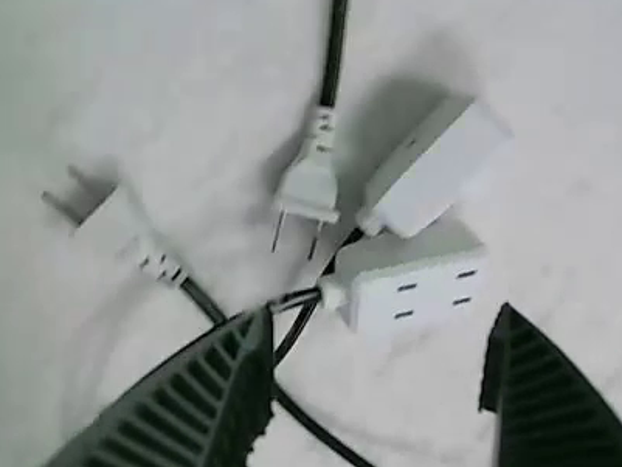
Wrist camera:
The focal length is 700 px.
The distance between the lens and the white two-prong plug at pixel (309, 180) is 233 mm.
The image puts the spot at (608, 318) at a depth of 265 mm.
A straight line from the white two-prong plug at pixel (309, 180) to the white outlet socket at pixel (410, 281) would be 47 mm long.
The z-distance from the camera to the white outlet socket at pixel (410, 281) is 231 mm.
